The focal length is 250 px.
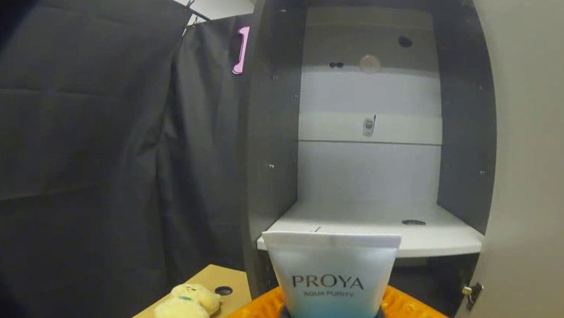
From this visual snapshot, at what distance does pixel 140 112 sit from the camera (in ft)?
2.902

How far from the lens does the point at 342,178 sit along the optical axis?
54.6cm

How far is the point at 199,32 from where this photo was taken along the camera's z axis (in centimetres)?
105.3

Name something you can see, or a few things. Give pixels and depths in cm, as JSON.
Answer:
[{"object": "pale yellow plush toy", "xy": [188, 307], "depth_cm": 42.3}, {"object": "white-and-blue plastic squeeze tube", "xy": [331, 294], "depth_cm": 8.6}]

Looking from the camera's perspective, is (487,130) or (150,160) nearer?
(487,130)

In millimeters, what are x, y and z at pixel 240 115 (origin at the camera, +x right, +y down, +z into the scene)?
(-53, -62, 304)

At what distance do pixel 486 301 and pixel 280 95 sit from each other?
0.489 meters

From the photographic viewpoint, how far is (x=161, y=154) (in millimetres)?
928

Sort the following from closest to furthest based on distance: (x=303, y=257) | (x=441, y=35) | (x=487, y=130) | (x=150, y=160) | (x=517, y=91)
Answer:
1. (x=303, y=257)
2. (x=517, y=91)
3. (x=487, y=130)
4. (x=441, y=35)
5. (x=150, y=160)

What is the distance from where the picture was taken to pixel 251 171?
0.322 meters

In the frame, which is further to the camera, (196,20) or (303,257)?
(196,20)

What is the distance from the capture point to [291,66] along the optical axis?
48.2 cm

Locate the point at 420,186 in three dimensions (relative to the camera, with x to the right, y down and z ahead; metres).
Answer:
(0.313, 0.070, 0.498)

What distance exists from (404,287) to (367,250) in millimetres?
472

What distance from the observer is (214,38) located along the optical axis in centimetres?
104.6

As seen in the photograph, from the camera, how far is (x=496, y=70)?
0.222 m

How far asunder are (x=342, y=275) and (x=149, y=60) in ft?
3.884

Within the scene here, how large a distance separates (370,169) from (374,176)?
2.2cm
